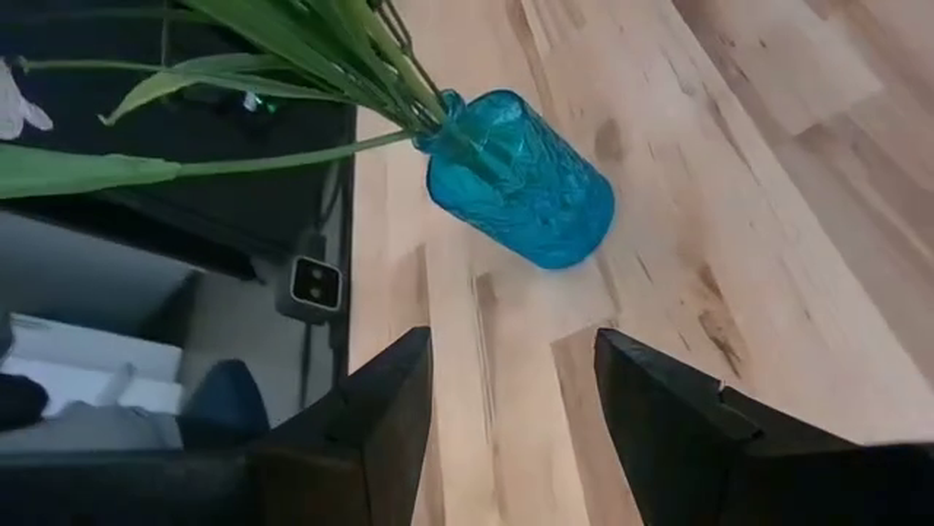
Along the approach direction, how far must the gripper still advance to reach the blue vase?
About 11.4 cm
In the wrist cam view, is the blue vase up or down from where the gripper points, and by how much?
1.6 cm up
